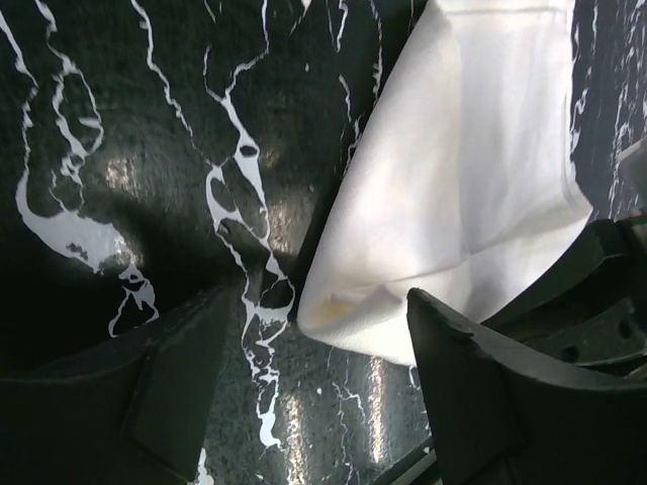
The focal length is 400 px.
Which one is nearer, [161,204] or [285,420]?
[161,204]

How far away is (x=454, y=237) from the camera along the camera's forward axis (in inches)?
9.55

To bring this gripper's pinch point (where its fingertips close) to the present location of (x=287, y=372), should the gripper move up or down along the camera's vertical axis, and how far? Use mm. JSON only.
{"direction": "down", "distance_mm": 39}

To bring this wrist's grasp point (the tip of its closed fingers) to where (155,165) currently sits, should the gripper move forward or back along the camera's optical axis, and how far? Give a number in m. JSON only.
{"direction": "back", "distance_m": 0.020}

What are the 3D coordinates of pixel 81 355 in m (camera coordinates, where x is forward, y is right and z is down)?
(0.082, -0.051, 0.023)

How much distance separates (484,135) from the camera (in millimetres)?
248

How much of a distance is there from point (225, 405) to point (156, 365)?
8.8 centimetres

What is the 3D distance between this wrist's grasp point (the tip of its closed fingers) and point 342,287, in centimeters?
3.6

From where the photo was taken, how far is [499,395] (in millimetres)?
75

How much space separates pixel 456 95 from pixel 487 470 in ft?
0.64

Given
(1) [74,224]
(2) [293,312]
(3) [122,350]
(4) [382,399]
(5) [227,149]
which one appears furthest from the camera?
(4) [382,399]

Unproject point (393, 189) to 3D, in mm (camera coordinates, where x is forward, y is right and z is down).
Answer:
(199, 35, -29)

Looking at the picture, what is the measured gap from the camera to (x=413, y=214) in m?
0.21

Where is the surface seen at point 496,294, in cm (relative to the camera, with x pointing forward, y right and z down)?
(27.3, 11.9, 3.4)

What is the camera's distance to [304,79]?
0.16 metres

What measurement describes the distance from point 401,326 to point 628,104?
1.372 feet

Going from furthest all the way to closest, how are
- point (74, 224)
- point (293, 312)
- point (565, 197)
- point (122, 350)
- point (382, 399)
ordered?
point (565, 197) → point (382, 399) → point (293, 312) → point (74, 224) → point (122, 350)

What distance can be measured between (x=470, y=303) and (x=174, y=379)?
20.8cm

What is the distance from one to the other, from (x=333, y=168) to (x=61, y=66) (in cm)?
10.5

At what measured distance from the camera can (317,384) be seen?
0.20 metres

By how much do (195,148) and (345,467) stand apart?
0.19 meters

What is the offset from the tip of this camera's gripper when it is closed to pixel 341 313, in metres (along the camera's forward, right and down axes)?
(0.035, 0.009, 0.012)

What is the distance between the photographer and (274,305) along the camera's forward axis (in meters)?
0.17

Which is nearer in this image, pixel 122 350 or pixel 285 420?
pixel 122 350

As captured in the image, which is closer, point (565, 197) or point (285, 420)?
point (285, 420)

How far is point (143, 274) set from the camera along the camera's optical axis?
0.13m

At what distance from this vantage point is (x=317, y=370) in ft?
0.64
